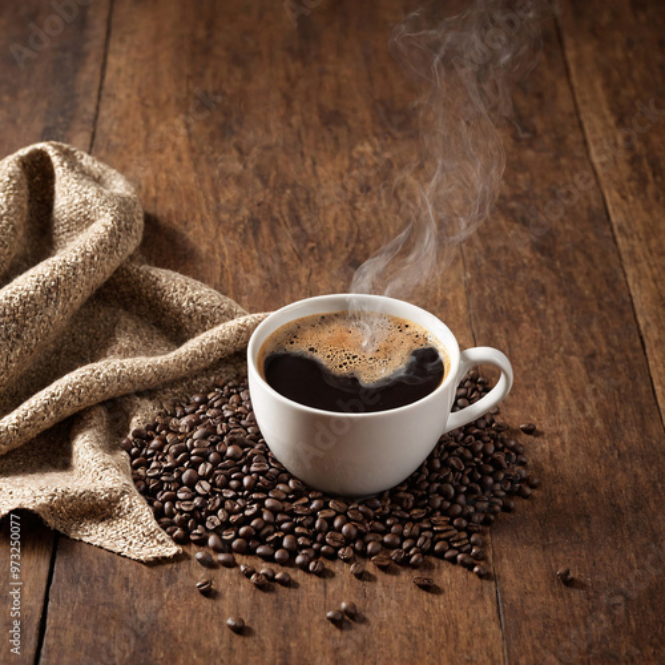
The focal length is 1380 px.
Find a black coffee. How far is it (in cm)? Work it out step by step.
Location: (353, 362)
Endpoints: (258, 359), (444, 365)
Apparent size = sqrt((444 - 258)**2 + (365 - 359)**2) = 186 px
Real size ~ 8.4 cm
Distance = focal length * real size / apparent size = 1380 * 8.4 / 186 = 62.3 cm
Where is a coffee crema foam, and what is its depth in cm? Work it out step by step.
Location: (353, 343)
Endpoints: (264, 342), (442, 346)
Apparent size = sqrt((442 - 264)**2 + (346 - 342)**2) = 178 px
Real size ~ 8.2 cm
Distance = focal length * real size / apparent size = 1380 * 8.2 / 178 = 63.6 cm
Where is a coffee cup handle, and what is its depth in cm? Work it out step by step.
Location: (491, 395)
Endpoints: (456, 428), (495, 349)
Apparent size = sqrt((495 - 456)**2 + (428 - 349)**2) = 88 px
Real size ~ 4.0 cm
Distance = focal length * real size / apparent size = 1380 * 4.0 / 88 = 62.7 cm
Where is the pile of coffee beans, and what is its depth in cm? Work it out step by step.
Location: (306, 523)
Endpoints: (134, 479), (526, 495)
Apparent size = sqrt((526 - 134)**2 + (495 - 479)**2) = 392 px
Real size ~ 17.6 cm
Distance = focal length * real size / apparent size = 1380 * 17.6 / 392 = 62.0 cm
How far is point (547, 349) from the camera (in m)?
0.732
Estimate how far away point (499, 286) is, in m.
0.783
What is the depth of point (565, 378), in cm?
71.1
